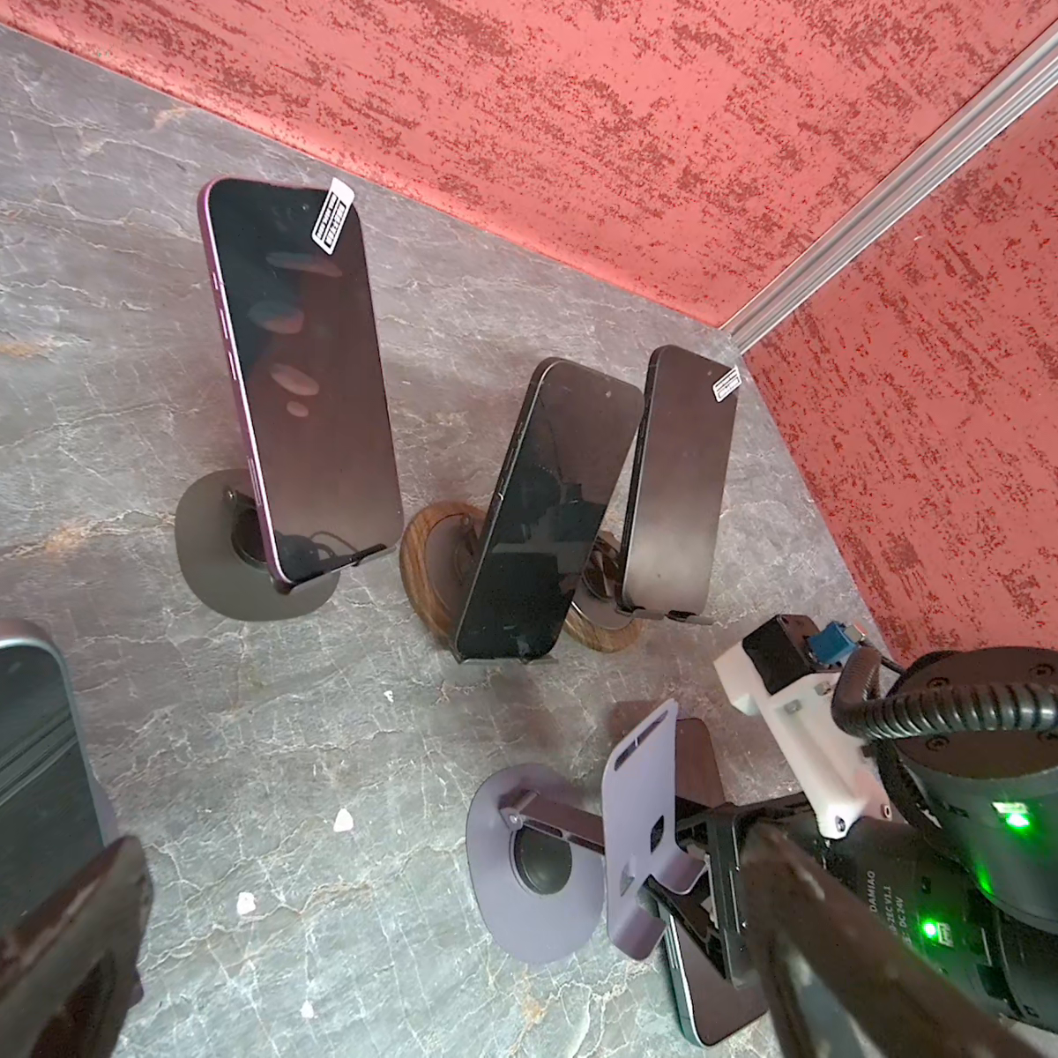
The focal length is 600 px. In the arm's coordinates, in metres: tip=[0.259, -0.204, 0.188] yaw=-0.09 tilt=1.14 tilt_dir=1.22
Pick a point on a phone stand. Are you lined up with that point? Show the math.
Phone stand: at (219, 531)
Going straight down, the gripper lands at: (200, 929)
Error right in the picture: about -0.025 m, ignoring height (the point only appears right of the landing spot because of the viewpoint)
Error up in the picture: about 0.156 m
Picture right, in the arm's axes = (cos(yaw), sin(yaw)) = (cos(-0.09), sin(-0.09)) = (0.996, -0.090)
Picture up, in the arm's axes = (-sin(yaw), cos(yaw)) = (0.090, 0.996)
Move = error right * picture right + error up * picture up = -0.025 * (0.996, -0.090) + 0.156 * (0.090, 0.996) = (-0.011, 0.158) m
New position = tip + move = (0.259, -0.204) + (-0.011, 0.158) = (0.248, -0.046) m
Distance to move = sqrt((-0.011)^2 + 0.158^2) = 0.158 m
Lined up (within 0.02 m)? 0.158 >= 0.02, so no
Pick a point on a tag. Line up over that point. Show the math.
Tag: at (337, 204)
Going straight down, the gripper lands at: (200, 929)
Error right in the picture: about -0.023 m, ignoring height (the point only appears right of the landing spot because of the viewpoint)
Error up in the picture: about 0.232 m
Picture right, in the arm's axes = (cos(yaw), sin(yaw)) = (cos(-0.09), sin(-0.09)) = (0.996, -0.090)
Picture up, in the arm's axes = (-sin(yaw), cos(yaw)) = (0.090, 0.996)
Move = error right * picture right + error up * picture up = -0.023 * (0.996, -0.090) + 0.232 * (0.090, 0.996) = (-0.002, 0.233) m
New position = tip + move = (0.259, -0.204) + (-0.002, 0.233) = (0.257, 0.029) m
Distance to move = sqrt((-0.002)^2 + 0.233^2) = 0.233 m
Already lined up (within 0.02 m)? 0.233 >= 0.02, so no
